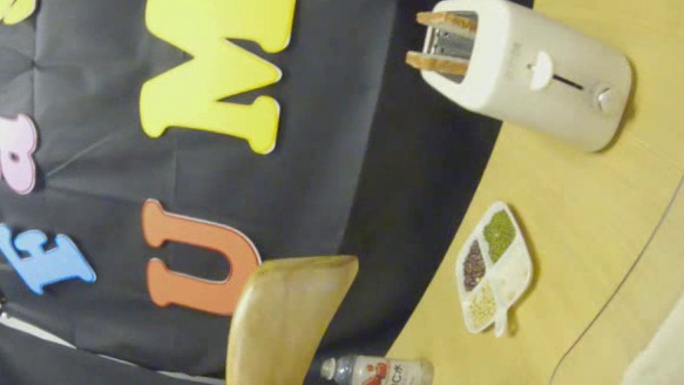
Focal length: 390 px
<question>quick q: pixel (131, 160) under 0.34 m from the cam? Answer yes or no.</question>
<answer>no</answer>
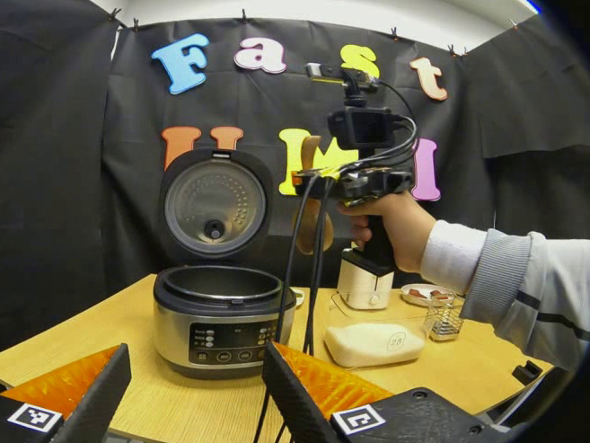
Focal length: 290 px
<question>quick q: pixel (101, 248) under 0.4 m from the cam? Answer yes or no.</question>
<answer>no</answer>
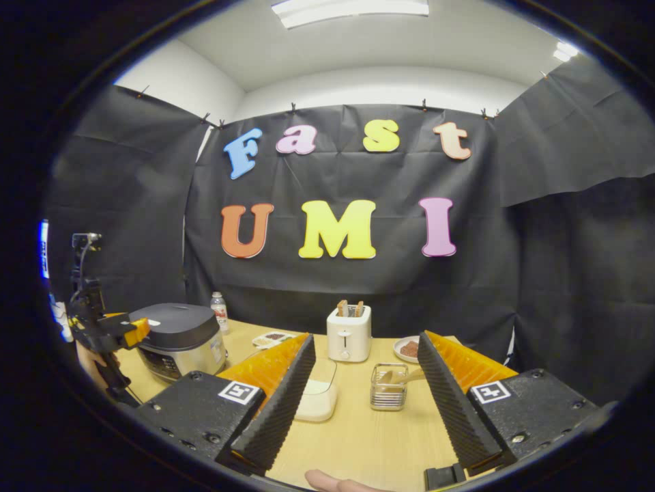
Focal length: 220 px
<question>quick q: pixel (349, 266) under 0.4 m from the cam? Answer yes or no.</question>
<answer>no</answer>
